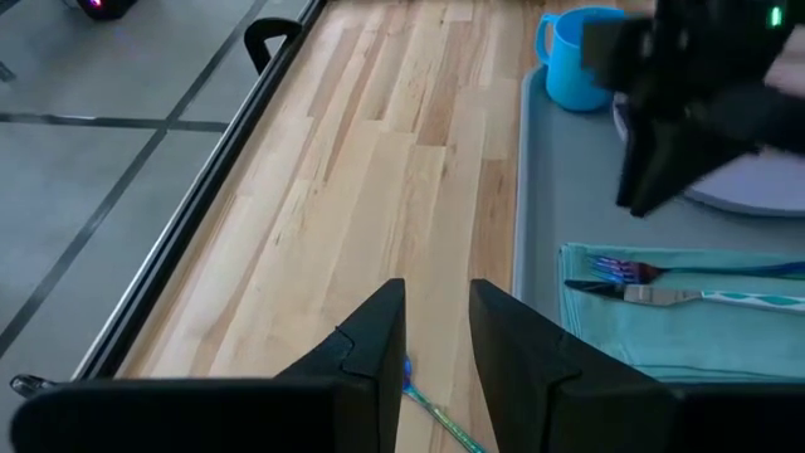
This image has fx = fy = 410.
In top-left-origin pixel coordinates, would checking whether the y of the knife at (644, 295) is below the y of the blue cup at (574, 93) numerically return true?
Answer:
No.
Suppose the picture were reflected as in a mirror. Where would the blue cup at (574, 93) sit relative to the gripper, left or right?
Answer:
Left.
After turning the image a quarter turn clockwise, would the spoon at (440, 415) sit below or above the knife at (644, 295)?
Answer:
Above.
Does a push to the right in the image carry the knife at (644, 295) away from or toward the spoon at (440, 415)?
Answer:
Away from.
To slide the blue cup at (574, 93) to the nearest side edge of the photo, which way should it move, right or left?
Answer:
Right.
If the blue cup at (574, 93) and the spoon at (440, 415) swapped places, would the blue cup at (574, 93) look smaller to the camera afterward?
Answer:
No.
